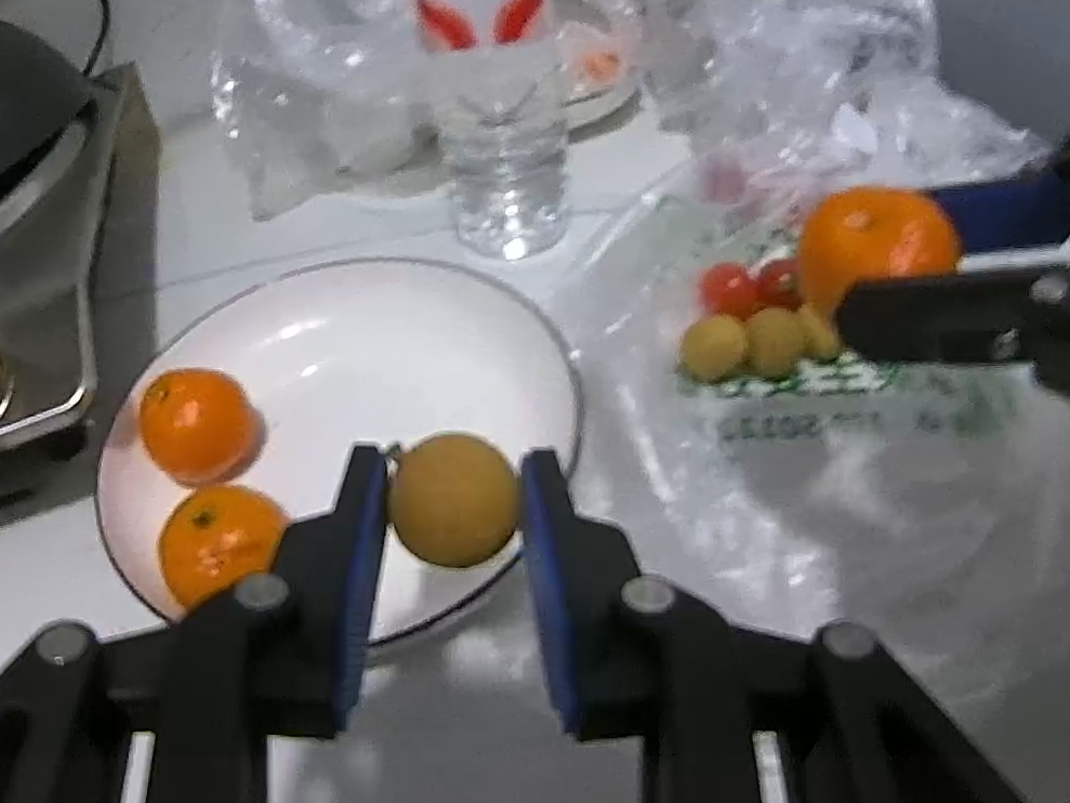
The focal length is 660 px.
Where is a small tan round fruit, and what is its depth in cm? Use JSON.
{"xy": [454, 496], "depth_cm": 10.8}
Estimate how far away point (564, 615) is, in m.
0.076
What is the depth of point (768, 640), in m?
0.071
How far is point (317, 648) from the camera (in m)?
0.071
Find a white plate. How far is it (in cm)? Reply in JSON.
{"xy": [368, 342], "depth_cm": 27.9}
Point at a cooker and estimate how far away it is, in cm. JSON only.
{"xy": [48, 300], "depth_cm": 22.6}
